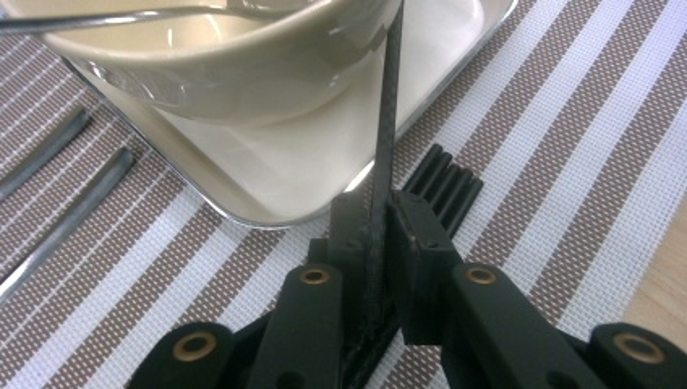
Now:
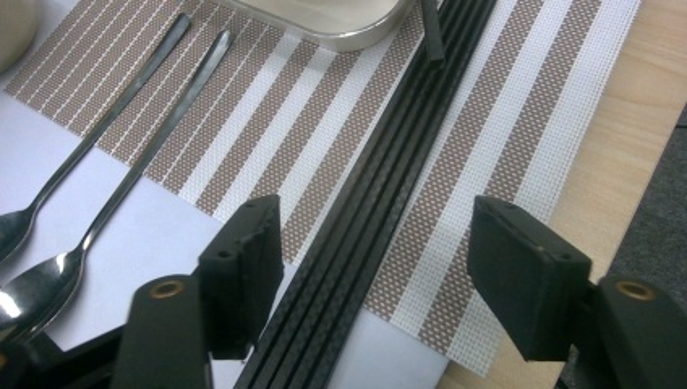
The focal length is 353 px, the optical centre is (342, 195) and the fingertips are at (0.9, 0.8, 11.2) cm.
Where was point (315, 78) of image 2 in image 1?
[226, 247]
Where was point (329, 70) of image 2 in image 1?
[245, 243]
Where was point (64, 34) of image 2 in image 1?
out of view
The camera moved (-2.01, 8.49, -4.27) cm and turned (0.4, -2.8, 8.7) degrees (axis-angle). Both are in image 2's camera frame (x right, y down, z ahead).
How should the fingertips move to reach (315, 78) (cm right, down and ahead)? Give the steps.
Same point in image 1: (226, 247)
Lens distortion: small
With the camera's turn undone = (226, 247) rotated by (-0.4, 2.8, -8.7) degrees = (254, 264)
Shift in y = 264 − 78 = 186 px
Pixels from centre = 264 − 195 = 69 px
Depth = (focal length × move down − pixels from centre × move ahead) ÷ shift = (353 × 8.49 − 69 × (-4.27)) ÷ 186 = (2996.97 − (-294.63)) ÷ 186 = 3291.6 ÷ 186 = 17.7 cm
Right of the camera = (x − centre x) × depth ÷ focal length = (315 − 342) × 17.7 ÷ 353 = -1.4 cm
Down from the camera = (y − centre y) × depth ÷ focal length = (78 − 195) × 17.7 ÷ 353 = -5.9 cm
From the fingertips = (right, down, depth) − fingertips = (-1.4, -5.9, 17.7) − (0.9, 0.8, 11.2) = (-2.3, -6.7, 6.5) cm
Between the fingers? no
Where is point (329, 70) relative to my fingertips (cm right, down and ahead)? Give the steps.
Same point in image 1: (245, 243)
Lens distortion: small
With the camera's turn undone = (245, 243) rotated by (-0.4, 2.8, -8.7) degrees = (272, 258)
Shift in y = 258 − 70 = 188 px
Pixels from centre = 258 − 195 = 63 px
Depth = (focal length × move down − pixels from centre × move ahead) ÷ shift = (353 × 8.49 − 63 × (-4.27)) ÷ 188 = (2996.97 − (-269.01)) ÷ 188 = 3265.98 ÷ 188 = 17.4 cm
Right of the camera = (x − centre x) × depth ÷ focal length = (329 − 342) × 17.4 ÷ 353 = -0.6 cm
Down from the camera = (y − centre y) × depth ÷ focal length = (70 − 195) × 17.4 ÷ 353 = -6.2 cm
From the fingertips = (right, down, depth) − fingertips = (-0.6, -6.2, 17.4) − (0.9, 0.8, 11.2) = (-1.5, -7.0, 6.2) cm
Between the fingers? no
